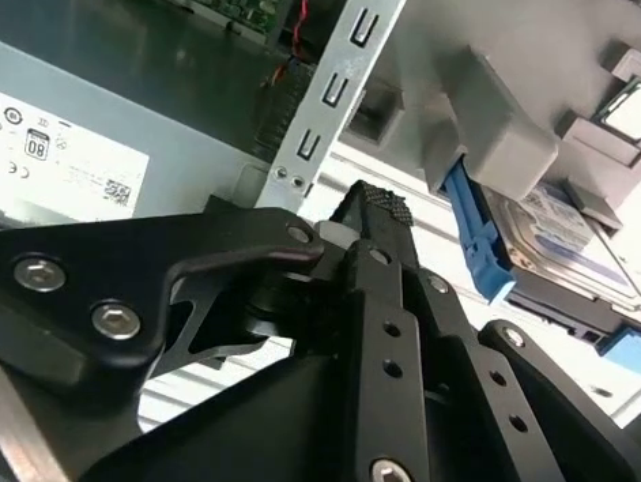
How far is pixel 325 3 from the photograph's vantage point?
0.586 ft

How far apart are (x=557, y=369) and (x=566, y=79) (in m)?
0.277

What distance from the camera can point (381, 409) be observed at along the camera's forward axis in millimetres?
73

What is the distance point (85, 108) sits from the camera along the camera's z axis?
8.13 inches

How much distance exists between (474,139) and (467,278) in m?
0.208

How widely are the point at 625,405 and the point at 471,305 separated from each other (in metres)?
0.194

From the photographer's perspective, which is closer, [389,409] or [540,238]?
[389,409]

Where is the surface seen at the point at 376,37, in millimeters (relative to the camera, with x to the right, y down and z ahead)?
(18, -64, 170)

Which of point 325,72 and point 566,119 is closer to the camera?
point 325,72

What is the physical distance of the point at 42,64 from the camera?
0.199m

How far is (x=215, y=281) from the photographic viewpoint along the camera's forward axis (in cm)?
9.7

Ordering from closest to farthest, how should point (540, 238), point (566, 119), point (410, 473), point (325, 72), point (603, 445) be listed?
point (410, 473) → point (603, 445) → point (325, 72) → point (540, 238) → point (566, 119)

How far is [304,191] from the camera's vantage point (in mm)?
202

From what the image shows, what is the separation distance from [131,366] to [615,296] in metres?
0.247

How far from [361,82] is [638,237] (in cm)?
31.8

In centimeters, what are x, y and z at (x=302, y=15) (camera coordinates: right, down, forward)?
(-0.6, -7.4, 17.9)

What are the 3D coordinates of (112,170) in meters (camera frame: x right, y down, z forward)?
(-0.083, -0.028, 0.219)

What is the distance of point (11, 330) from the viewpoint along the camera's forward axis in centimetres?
6.8

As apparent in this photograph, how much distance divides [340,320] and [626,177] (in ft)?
1.115

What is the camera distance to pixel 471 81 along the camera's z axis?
298 mm

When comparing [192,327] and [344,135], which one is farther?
[344,135]

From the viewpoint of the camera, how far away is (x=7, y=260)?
0.074 meters

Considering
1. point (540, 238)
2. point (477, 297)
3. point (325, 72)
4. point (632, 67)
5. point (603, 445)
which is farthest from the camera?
point (477, 297)
